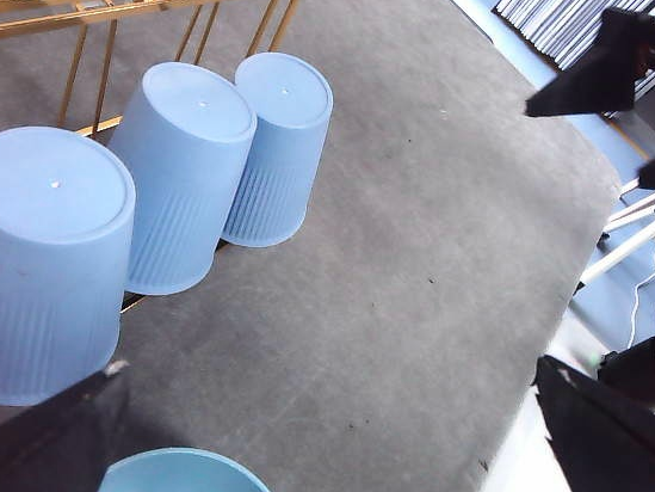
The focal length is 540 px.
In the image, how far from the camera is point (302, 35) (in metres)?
0.629

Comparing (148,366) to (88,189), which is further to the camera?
(148,366)

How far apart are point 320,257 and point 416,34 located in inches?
18.72

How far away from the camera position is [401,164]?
0.588m

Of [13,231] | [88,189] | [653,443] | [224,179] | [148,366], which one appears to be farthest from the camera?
[148,366]

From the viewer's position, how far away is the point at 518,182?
2.267ft

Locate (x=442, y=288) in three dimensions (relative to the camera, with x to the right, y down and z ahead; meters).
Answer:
(0.108, 0.040, 0.508)

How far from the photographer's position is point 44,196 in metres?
0.195

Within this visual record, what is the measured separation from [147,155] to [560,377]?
0.203m

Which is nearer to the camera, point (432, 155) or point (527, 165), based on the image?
point (432, 155)

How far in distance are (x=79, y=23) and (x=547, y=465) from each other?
17.88 inches

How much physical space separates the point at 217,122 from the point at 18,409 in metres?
0.185

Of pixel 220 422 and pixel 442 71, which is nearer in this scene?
pixel 220 422

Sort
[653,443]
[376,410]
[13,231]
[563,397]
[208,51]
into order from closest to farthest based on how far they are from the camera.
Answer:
[653,443], [563,397], [13,231], [376,410], [208,51]

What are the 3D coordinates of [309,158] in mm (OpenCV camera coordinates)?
(-10, -50, 310)

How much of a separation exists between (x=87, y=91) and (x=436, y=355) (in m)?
0.353

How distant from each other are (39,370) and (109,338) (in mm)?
31

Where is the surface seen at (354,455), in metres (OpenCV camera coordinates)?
(0.019, 0.142, 0.369)

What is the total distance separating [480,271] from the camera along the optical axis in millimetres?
550

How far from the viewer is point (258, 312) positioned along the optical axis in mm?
394

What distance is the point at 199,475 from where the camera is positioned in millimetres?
268

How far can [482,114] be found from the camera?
0.748 meters

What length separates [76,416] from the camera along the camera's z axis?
100mm
